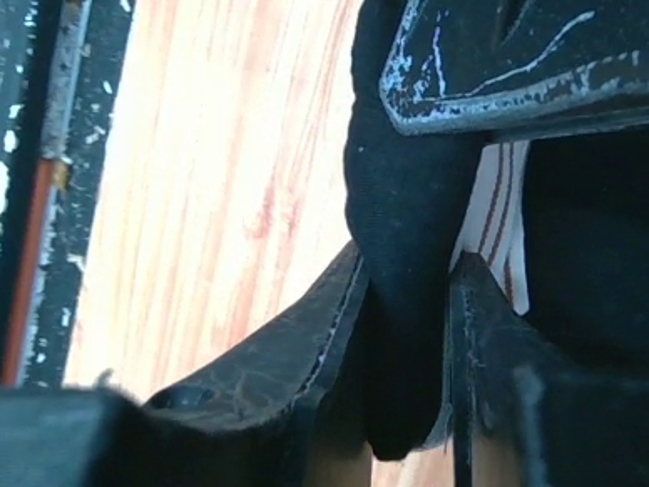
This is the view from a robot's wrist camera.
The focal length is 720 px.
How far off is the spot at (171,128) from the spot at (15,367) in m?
0.120 m
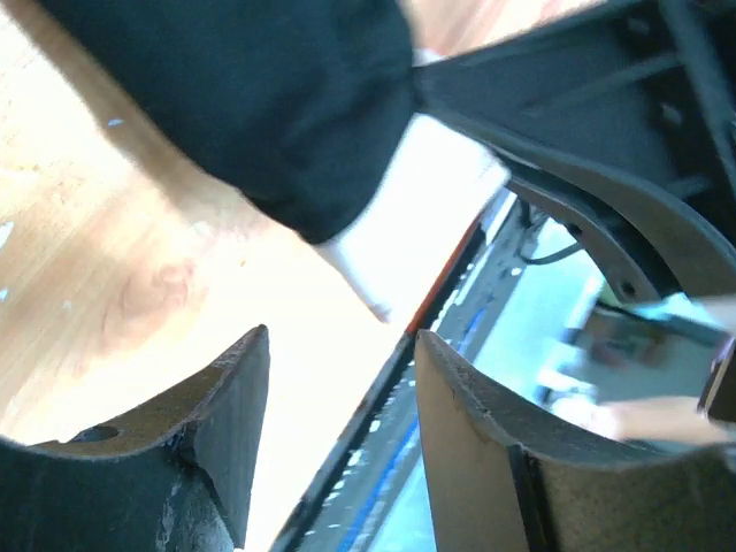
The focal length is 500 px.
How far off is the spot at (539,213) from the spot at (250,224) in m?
0.315 m
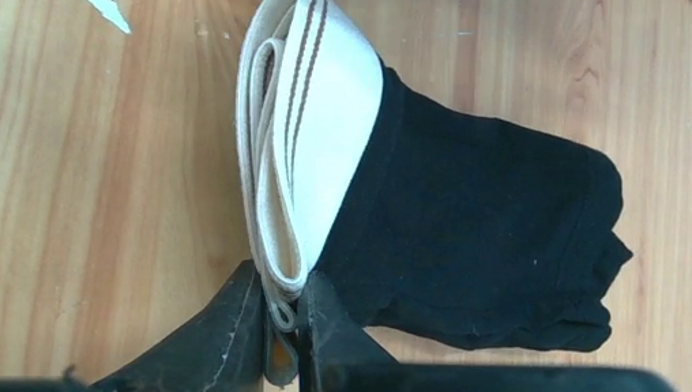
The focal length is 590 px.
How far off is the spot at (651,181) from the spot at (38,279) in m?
0.348 m
